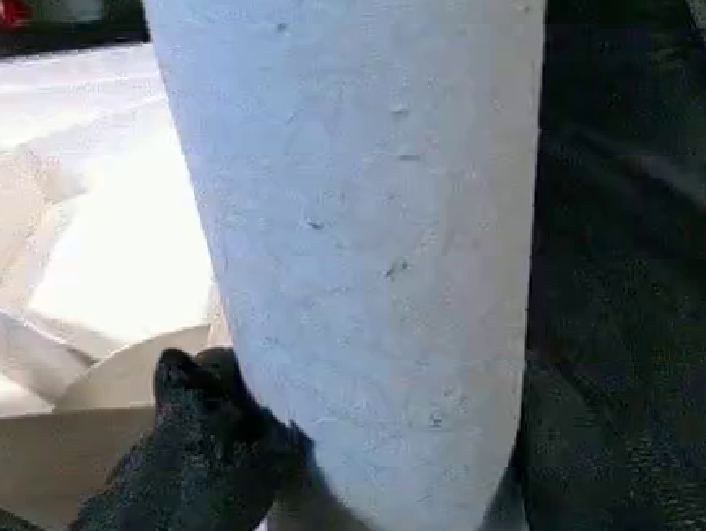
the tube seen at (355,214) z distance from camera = 6.8 cm
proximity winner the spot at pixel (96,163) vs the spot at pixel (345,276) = the spot at pixel (345,276)
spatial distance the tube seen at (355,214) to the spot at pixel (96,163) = 40.7 cm
